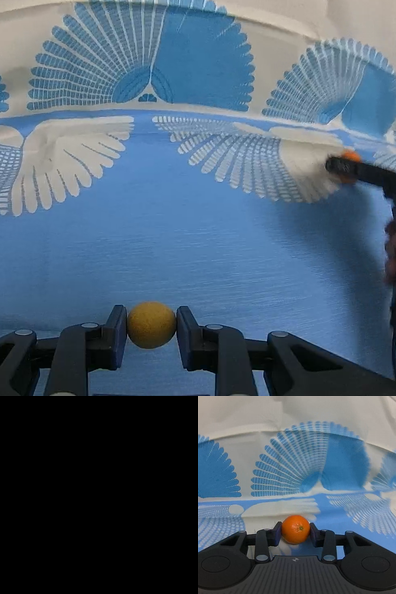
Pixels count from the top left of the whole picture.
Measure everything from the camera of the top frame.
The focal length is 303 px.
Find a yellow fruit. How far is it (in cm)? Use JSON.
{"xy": [151, 325], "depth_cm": 12.7}
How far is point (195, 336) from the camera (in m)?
0.105
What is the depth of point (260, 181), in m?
0.305
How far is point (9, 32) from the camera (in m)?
0.237
